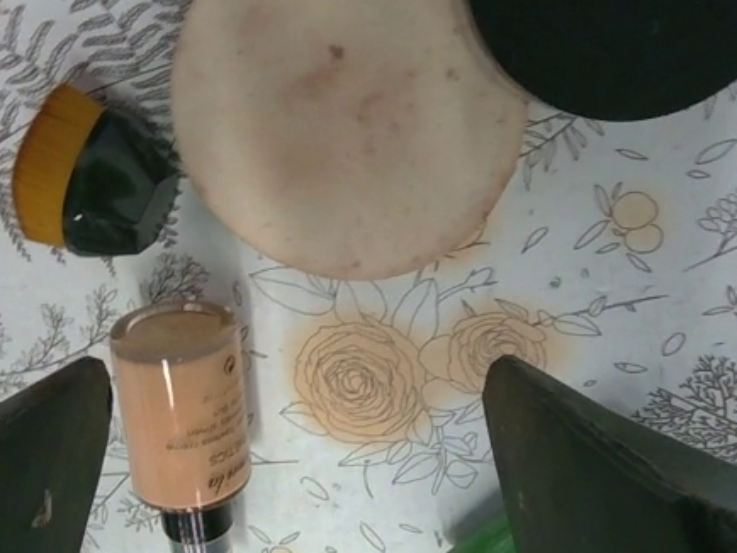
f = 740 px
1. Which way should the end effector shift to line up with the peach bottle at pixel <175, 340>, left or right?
The peach bottle at pixel <175, 340> is positioned to the gripper's left.
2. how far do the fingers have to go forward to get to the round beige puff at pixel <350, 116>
The forward distance from the fingertips along the tool axis to the round beige puff at pixel <350, 116> is 63 mm.
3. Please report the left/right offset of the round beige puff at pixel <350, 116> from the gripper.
I need to move sideways to line up with the round beige puff at pixel <350, 116>, and the move is 13 mm to the right.
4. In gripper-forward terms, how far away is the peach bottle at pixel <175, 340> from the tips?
The along-axis distance from the fingertips to the peach bottle at pixel <175, 340> works out to 34 mm.
